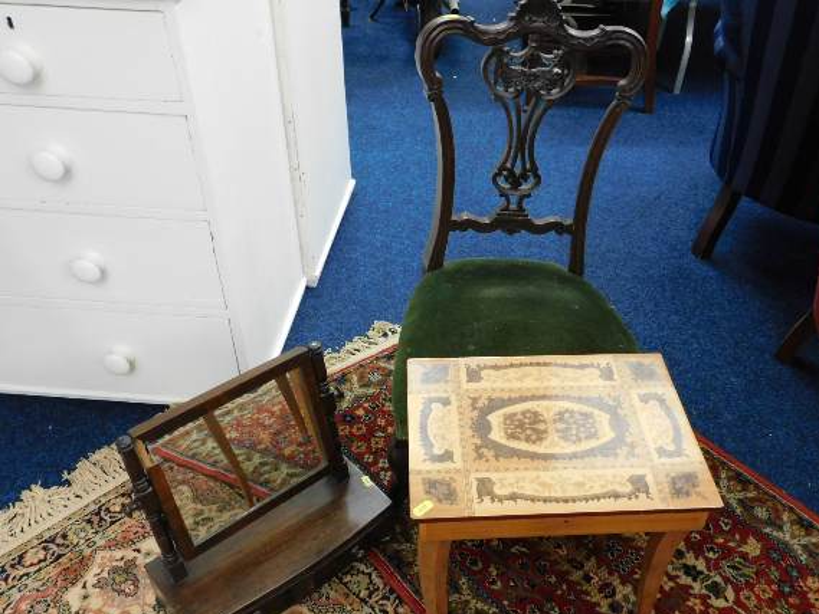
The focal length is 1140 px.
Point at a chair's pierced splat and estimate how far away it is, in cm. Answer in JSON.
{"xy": [524, 112], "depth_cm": 205.4}
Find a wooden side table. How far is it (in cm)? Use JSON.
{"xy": [551, 462], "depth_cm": 173.4}
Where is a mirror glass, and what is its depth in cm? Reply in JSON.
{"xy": [241, 456], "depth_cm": 203.8}
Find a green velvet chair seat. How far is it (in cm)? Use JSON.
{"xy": [503, 317], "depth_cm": 203.7}
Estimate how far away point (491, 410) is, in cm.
180.6
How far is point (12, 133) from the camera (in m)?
1.94
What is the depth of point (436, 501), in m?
1.68
